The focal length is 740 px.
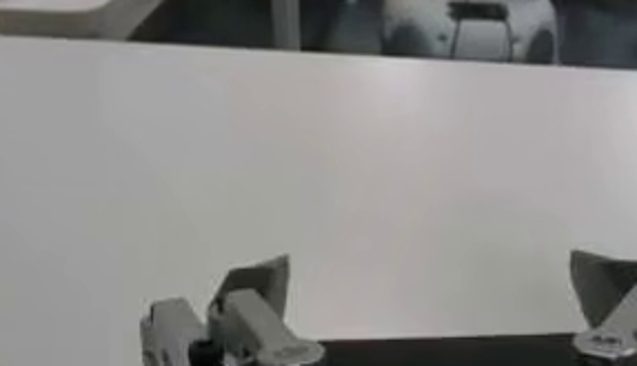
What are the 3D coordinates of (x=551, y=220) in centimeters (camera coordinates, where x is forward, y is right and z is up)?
(41.3, 13.6, -2.2)

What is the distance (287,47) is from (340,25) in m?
1.02

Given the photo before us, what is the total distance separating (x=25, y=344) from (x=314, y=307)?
12.7 cm

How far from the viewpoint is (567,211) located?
1.381 feet

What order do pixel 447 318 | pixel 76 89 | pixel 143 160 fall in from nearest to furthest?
pixel 447 318 → pixel 143 160 → pixel 76 89

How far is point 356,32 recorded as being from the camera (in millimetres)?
2863

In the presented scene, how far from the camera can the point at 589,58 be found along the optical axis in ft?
8.50

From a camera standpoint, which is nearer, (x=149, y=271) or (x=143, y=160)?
(x=149, y=271)

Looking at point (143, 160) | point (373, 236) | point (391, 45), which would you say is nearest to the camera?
point (373, 236)

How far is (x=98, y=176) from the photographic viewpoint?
468mm

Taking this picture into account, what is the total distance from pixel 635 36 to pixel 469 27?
3.340ft

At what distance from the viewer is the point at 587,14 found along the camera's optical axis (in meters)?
2.98

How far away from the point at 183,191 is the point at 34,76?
20.8 centimetres

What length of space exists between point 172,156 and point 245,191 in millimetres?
63

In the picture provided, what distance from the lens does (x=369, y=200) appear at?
43.7 cm

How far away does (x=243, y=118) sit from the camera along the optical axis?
0.53 m

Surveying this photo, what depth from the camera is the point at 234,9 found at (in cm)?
306.5

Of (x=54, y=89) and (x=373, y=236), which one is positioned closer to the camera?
(x=373, y=236)

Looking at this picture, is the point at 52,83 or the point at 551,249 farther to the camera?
the point at 52,83

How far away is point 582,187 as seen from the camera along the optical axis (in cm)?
44.1

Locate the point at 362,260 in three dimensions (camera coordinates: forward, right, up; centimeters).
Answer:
(39.1, 2.5, -4.1)

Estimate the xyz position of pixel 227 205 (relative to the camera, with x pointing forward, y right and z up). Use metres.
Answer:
(0.437, -0.050, -0.012)

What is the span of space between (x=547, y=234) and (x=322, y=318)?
13.9cm
